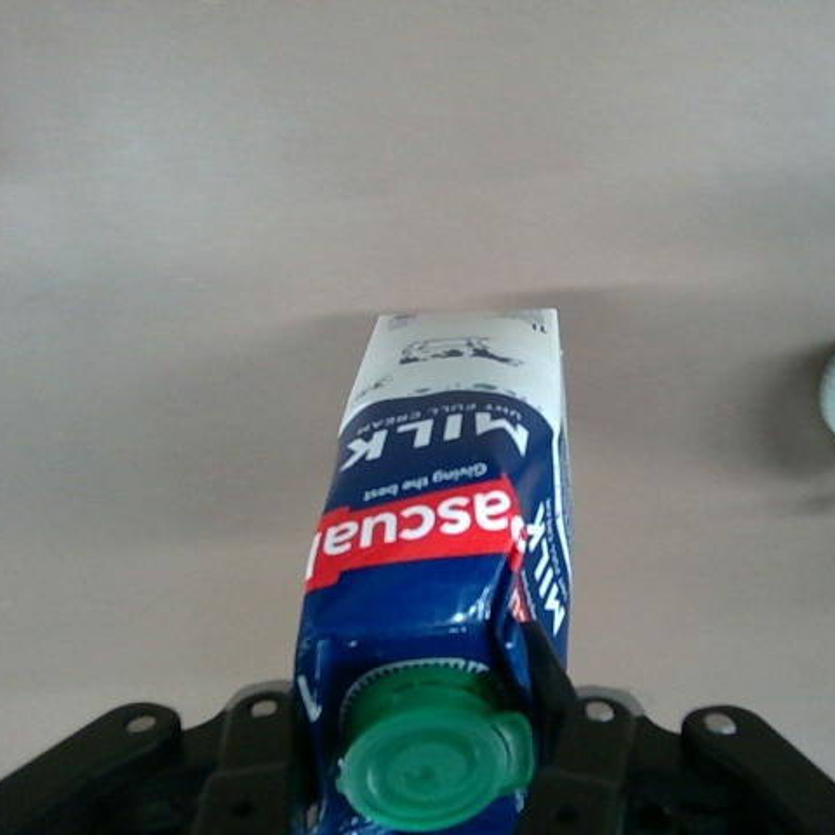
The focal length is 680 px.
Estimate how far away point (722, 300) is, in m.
0.378
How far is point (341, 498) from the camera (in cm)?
15.3
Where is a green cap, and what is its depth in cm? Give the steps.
Position in the image: (435, 748)
Edges: (347, 738), (533, 764)
Apparent size = √((533 - 347)² + (764 - 738)²) = 188 px
Real size ≈ 3.5 cm
Depth = focal length × real size / apparent size = 680 × 3.5 / 188 = 12.7 cm
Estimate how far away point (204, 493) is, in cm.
41.8
